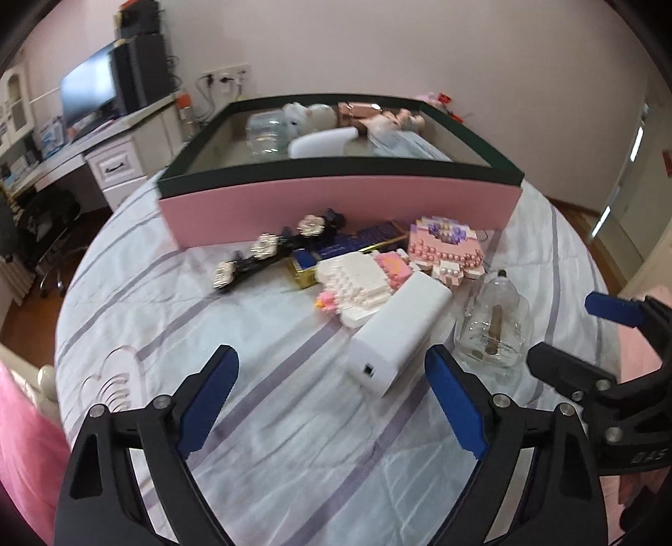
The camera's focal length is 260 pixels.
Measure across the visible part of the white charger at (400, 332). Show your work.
Physical size ≈ 2.3 cm
Edges: (375, 312), (419, 348)
Size in pixels = √((419 − 375)² + (348 − 312)²) = 57 px
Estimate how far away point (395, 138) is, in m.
0.23
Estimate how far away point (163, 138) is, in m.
0.85
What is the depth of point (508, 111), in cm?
107.5
